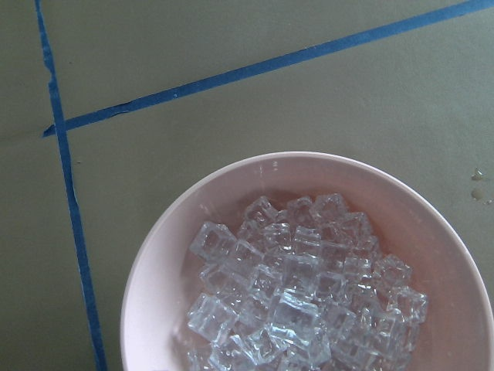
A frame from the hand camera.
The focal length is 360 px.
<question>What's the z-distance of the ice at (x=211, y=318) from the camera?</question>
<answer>24.5 centimetres</answer>
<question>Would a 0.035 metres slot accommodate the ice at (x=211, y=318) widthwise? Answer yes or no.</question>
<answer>yes</answer>
